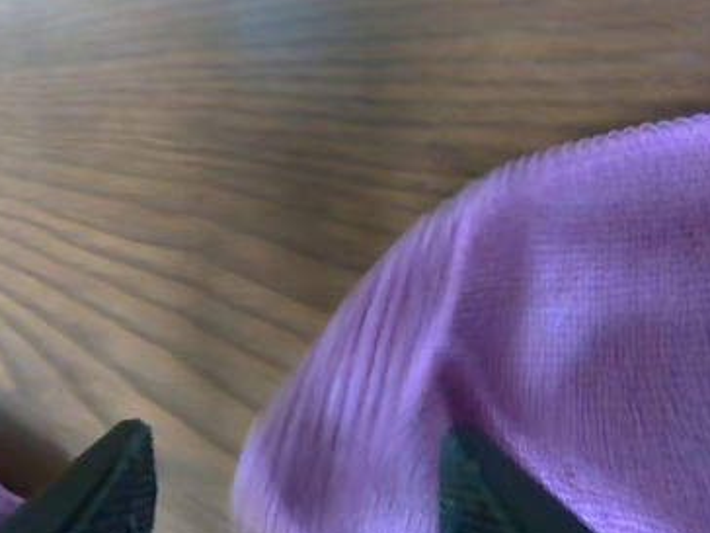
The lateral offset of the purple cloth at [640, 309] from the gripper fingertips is 68mm right.
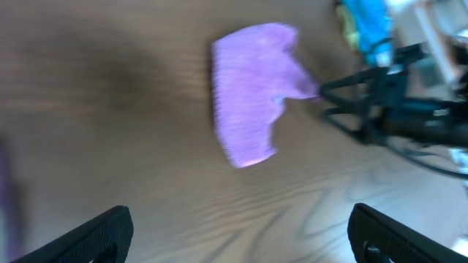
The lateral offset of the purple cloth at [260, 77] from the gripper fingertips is 36mm right.
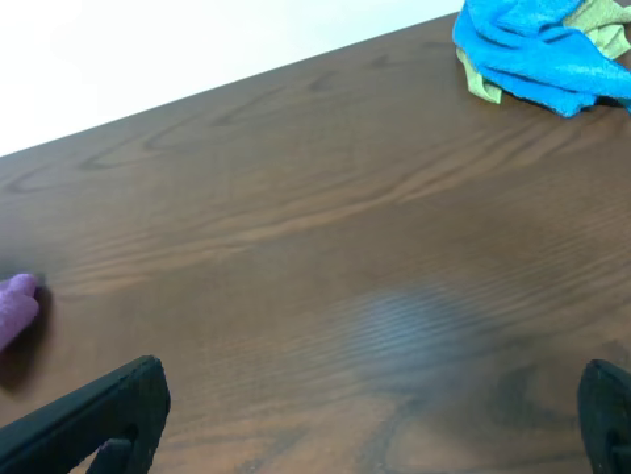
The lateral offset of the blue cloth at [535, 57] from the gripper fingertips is 167mm right.
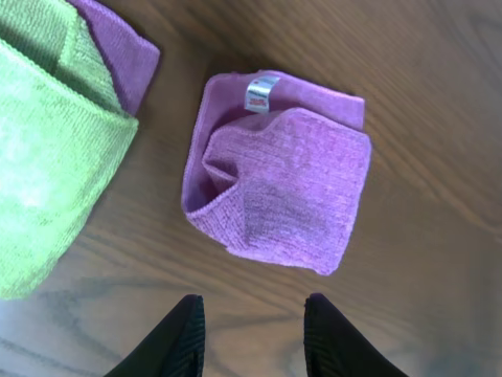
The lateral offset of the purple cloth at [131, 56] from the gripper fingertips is 73mm left.
